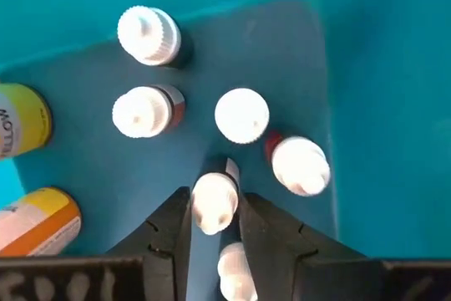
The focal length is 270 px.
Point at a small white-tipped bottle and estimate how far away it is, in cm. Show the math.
Position in the image: (149, 109)
Endpoints: (147, 86), (149, 136)
Size in pixels = √((149 − 147)² + (136 − 86)²) = 50 px
Real size ≈ 1.7 cm
Depth = focal length × real size ÷ size in pixels = 270 × 1.7 ÷ 50 = 9.2 cm
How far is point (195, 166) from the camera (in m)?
0.134
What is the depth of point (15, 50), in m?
0.124
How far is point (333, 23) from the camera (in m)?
0.104
